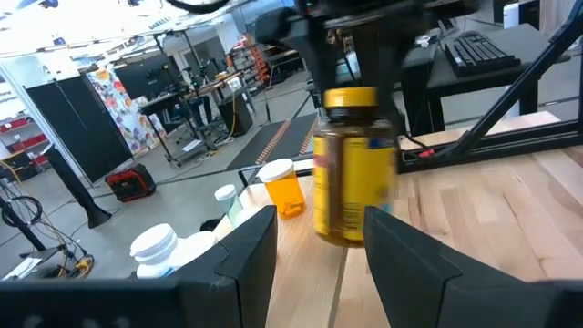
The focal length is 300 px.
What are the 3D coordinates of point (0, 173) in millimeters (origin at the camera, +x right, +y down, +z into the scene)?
(-2632, 62, 2623)

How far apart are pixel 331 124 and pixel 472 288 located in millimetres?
200

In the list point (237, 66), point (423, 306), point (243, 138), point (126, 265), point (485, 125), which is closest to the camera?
point (423, 306)

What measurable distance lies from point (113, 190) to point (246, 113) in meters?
2.036

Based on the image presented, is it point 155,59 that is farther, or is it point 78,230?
point 155,59

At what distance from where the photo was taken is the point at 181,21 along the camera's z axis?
4.762 m

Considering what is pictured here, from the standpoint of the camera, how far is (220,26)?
461.9 cm

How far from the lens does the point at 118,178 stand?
133.72 inches

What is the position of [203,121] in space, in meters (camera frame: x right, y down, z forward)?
(-1.351, -0.674, 4.410)

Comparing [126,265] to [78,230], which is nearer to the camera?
[126,265]

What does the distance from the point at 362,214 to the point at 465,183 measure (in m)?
0.406

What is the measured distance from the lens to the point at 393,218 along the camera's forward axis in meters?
0.092

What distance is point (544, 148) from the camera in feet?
1.808

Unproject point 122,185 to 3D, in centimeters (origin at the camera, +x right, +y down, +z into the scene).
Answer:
(-200.5, 21.9, 343.0)

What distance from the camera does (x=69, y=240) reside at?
2933mm

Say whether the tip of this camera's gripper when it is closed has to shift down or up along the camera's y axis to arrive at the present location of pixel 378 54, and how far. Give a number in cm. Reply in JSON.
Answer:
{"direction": "up", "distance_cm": 10.9}

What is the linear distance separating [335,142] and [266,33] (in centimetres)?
13.2

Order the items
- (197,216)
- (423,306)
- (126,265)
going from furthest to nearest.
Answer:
1. (197,216)
2. (126,265)
3. (423,306)

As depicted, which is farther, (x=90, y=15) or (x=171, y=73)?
(x=90, y=15)

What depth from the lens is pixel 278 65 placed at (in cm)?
504.2

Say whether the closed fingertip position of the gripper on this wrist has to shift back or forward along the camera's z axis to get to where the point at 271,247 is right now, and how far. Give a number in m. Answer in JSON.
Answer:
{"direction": "back", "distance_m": 0.021}

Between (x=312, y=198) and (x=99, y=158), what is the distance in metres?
4.544

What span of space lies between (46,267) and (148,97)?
2138mm

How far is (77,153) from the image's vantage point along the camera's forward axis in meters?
3.835

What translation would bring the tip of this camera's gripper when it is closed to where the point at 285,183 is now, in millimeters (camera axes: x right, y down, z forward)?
(-20, 1, 251)

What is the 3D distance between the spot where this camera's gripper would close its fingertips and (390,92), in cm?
17.4

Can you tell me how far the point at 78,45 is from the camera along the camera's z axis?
423.7 cm
